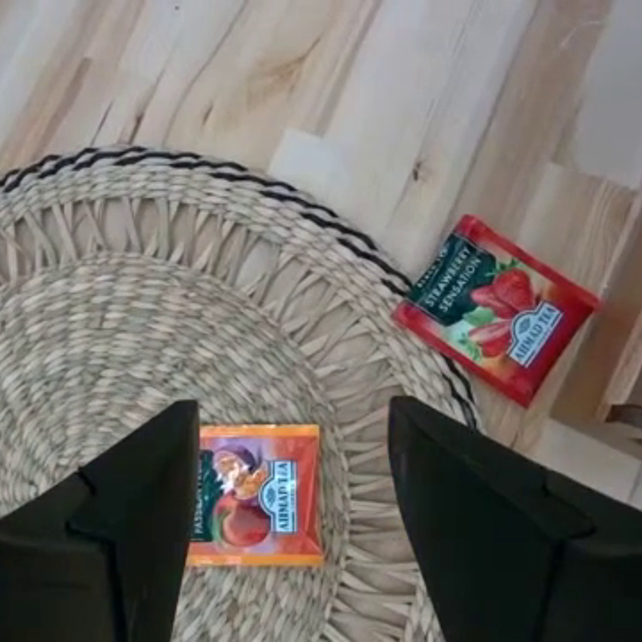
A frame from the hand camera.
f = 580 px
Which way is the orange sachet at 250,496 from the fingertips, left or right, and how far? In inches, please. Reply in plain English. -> I need to move sideways to line up with the orange sachet at 250,496, and the move is 0.3in left.
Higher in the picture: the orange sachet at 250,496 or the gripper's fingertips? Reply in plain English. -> In the picture, the gripper's fingertips appear higher than the orange sachet at 250,496.
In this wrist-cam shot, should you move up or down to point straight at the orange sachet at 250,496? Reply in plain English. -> From the wrist cam's viewpoint, getting the tool on the orange sachet at 250,496 means going down.
